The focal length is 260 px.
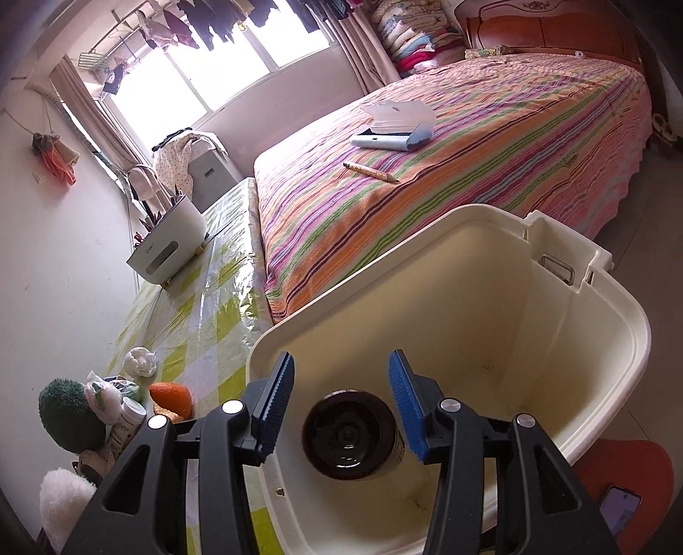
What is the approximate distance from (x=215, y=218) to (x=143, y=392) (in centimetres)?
56.5

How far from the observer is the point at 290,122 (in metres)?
2.22

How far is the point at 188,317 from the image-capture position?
32.2 cm

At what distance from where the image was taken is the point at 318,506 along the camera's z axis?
11.6 cm

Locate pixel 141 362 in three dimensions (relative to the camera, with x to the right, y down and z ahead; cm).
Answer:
(-27.3, 9.9, 27.2)

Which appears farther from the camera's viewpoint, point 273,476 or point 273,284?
point 273,284

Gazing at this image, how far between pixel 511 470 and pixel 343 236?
23.9 cm

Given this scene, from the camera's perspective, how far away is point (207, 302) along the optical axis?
0.32 m

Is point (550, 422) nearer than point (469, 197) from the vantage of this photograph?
Yes

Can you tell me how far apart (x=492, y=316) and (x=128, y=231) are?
1.66 meters

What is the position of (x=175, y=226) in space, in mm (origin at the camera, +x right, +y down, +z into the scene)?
(-345, -132, 457)

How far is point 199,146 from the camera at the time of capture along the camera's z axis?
1616mm

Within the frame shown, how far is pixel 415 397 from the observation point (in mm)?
81

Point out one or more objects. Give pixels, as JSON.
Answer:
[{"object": "cream bin", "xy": [597, 341]}]

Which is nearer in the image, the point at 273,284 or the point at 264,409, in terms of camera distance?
the point at 264,409

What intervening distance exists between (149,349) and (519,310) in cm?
49.7

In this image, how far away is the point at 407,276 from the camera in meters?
0.19

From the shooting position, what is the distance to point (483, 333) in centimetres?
23.2
